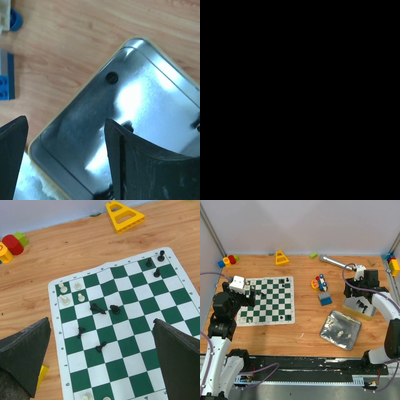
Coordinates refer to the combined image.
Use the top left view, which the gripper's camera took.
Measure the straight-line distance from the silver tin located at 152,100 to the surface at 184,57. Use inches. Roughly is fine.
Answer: 3 inches.
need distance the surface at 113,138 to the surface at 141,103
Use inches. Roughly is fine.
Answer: 6 inches.
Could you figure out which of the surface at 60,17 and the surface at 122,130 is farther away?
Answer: The surface at 60,17.
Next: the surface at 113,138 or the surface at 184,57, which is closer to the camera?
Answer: The surface at 113,138.
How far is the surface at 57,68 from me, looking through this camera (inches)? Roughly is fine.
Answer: 9 inches.
